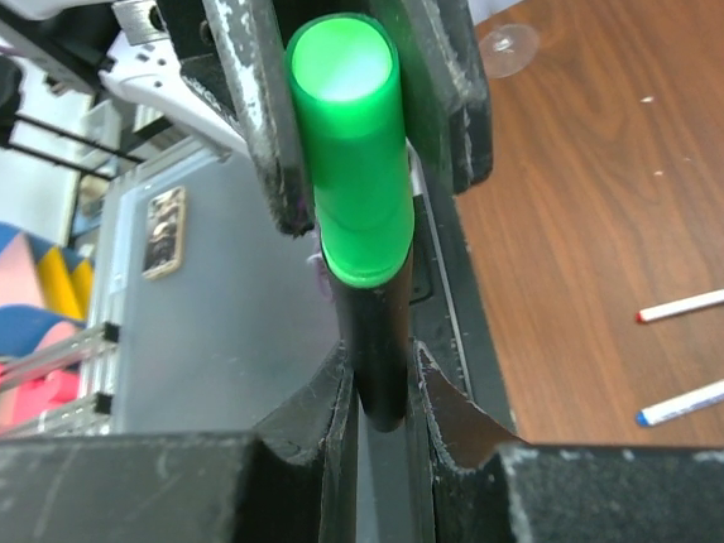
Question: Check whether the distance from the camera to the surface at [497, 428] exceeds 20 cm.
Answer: No.

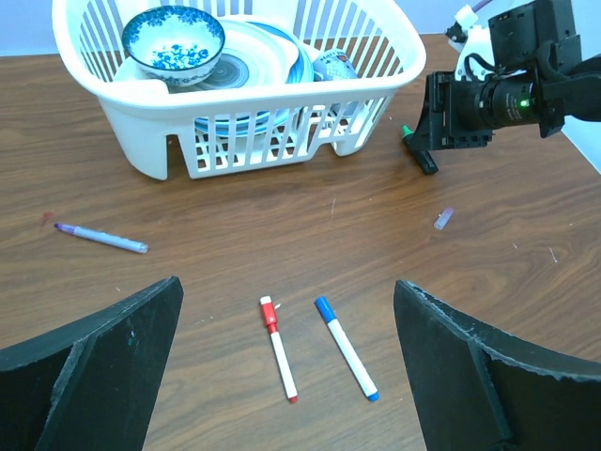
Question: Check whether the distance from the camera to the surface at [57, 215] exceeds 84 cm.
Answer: No.

